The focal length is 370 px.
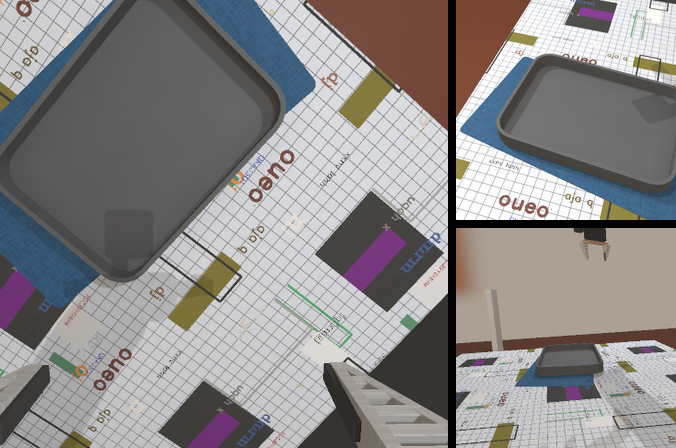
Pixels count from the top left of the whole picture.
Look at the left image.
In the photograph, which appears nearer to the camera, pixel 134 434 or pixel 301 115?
pixel 301 115

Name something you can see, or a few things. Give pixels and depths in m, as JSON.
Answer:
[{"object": "tray", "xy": [138, 130], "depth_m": 0.406}]

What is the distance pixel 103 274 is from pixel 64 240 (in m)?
0.055

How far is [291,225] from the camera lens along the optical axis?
436 mm

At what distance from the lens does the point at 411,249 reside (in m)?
0.444

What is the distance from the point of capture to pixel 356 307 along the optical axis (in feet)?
1.504

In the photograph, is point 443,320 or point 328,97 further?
point 443,320

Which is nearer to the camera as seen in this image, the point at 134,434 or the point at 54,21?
the point at 54,21

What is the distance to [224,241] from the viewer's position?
0.438 m

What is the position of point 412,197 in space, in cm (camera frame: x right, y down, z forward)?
(21.6, -3.0, 43.1)

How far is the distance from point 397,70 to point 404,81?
3.9 centimetres

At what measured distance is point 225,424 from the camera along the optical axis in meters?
0.490

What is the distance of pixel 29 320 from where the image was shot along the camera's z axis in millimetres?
455

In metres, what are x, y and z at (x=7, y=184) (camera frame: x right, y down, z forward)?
(-0.234, -0.042, 0.401)

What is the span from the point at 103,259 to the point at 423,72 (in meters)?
1.128

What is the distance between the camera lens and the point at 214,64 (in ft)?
1.292

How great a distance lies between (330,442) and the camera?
2.016 feet

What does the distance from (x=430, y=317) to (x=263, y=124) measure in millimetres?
442
